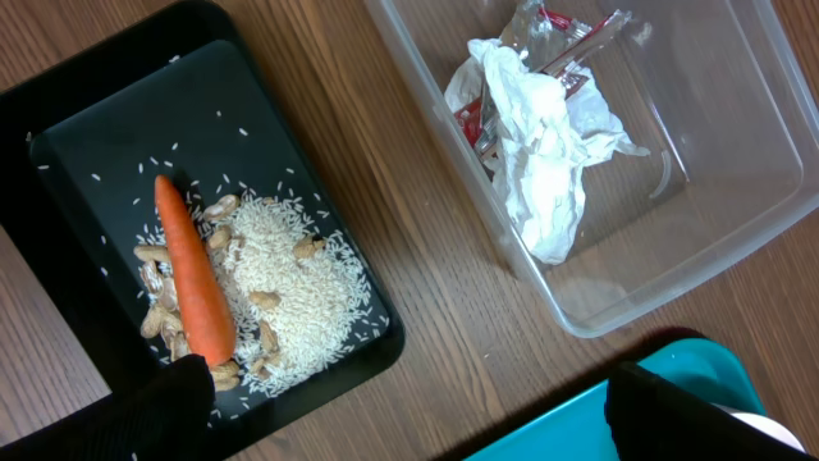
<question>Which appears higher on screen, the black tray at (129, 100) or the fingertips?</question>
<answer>The black tray at (129, 100)</answer>
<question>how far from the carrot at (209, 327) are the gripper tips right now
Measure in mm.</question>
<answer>Roughly 233 millimeters</answer>
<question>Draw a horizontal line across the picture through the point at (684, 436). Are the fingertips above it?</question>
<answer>Yes</answer>
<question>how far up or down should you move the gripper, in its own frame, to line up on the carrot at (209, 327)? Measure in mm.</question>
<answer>109 millimeters down</answer>
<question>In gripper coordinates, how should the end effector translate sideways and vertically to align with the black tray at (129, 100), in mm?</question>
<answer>200 millimeters to the left, 27 millimeters up</answer>
